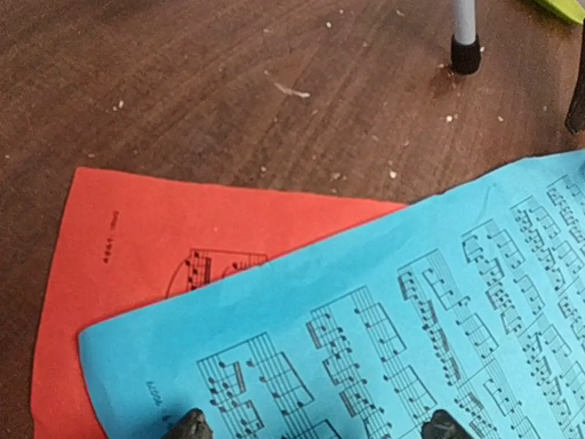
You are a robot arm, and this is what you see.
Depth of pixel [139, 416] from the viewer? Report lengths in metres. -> 0.10 metres
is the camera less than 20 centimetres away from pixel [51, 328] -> yep
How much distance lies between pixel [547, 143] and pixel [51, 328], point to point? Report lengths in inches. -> 11 inches
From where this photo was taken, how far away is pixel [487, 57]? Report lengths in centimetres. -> 24 centimetres
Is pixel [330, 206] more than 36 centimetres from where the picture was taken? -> nope
